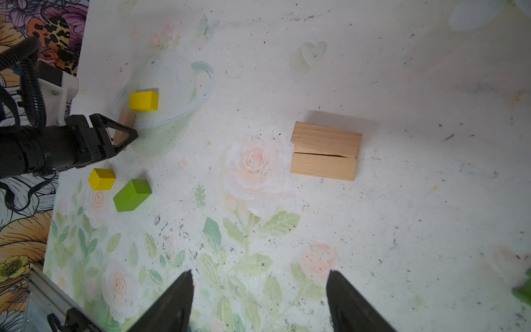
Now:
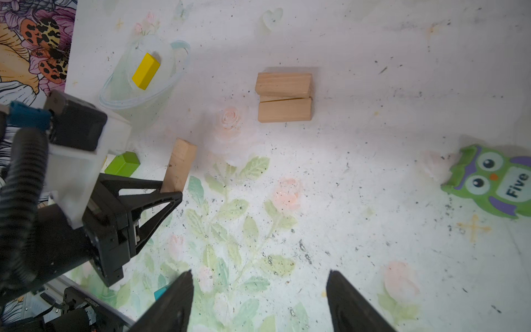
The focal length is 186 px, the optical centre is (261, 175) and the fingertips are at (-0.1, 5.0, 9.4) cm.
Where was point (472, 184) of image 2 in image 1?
out of view
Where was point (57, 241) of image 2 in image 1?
out of view
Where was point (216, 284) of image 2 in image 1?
out of view
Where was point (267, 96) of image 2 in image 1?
[303, 148]
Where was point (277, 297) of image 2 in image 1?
out of view
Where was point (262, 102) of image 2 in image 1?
[296, 152]
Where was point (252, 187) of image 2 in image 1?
[277, 244]
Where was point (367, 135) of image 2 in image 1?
[422, 211]
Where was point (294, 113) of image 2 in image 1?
[335, 171]
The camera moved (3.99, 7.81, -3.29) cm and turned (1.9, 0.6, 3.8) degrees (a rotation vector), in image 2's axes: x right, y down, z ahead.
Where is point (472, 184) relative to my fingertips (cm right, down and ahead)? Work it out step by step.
Match in image 1: out of view, so can't triangulate
Depth ≈ 18.1 cm
Right of the camera ≈ 20.7 cm
Down from the camera ≈ 0.8 cm
From the fingertips = (right, down, depth) − fingertips = (20.7, 0.8, 18.1) − (-0.1, 5.0, 9.4) = (20.8, -4.2, 8.7) cm
Is that point where the fingertips would close? no
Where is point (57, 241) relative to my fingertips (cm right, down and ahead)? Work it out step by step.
Match in image 1: out of view, so can't triangulate
Depth ≈ 14.7 cm
Right of the camera ≈ -16.1 cm
Down from the camera ≈ 4.9 cm
From the fingertips = (right, down, depth) − fingertips = (-16.1, 4.9, 14.7) − (-0.1, 5.0, 9.4) = (-16.0, -0.1, 5.3) cm
Is that point where the fingertips would close? no
